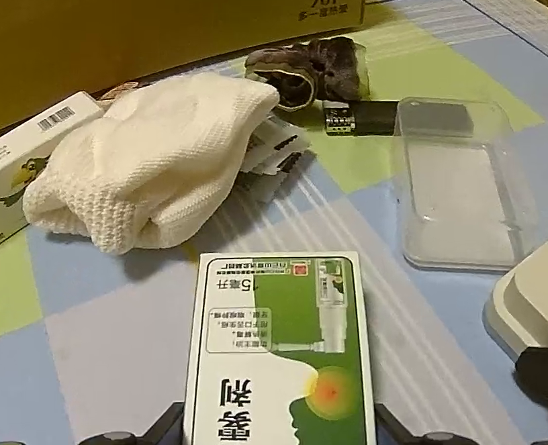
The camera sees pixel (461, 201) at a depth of 23.2 cm.
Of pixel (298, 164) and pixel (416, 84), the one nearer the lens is pixel (298, 164).
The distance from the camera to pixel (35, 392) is 17.4 cm.
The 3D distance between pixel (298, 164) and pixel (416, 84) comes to 10.8 cm.
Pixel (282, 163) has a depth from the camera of 23.5 cm.
